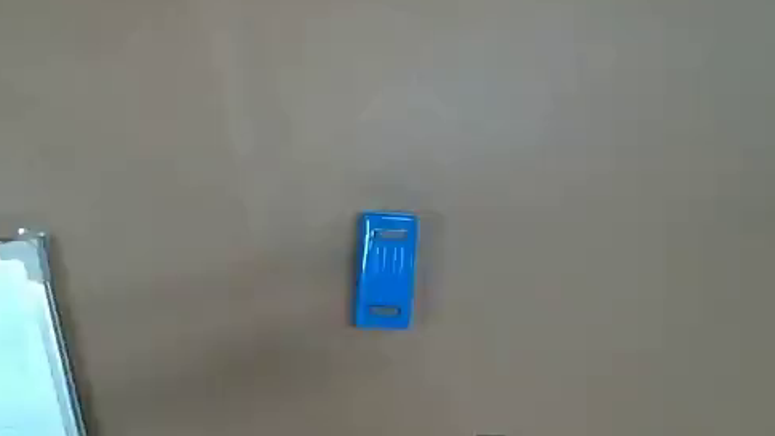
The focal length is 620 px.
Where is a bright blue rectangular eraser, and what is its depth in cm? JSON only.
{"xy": [389, 233], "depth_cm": 56.7}
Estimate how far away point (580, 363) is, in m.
0.612
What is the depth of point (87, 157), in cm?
60.5
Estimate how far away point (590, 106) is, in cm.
59.1
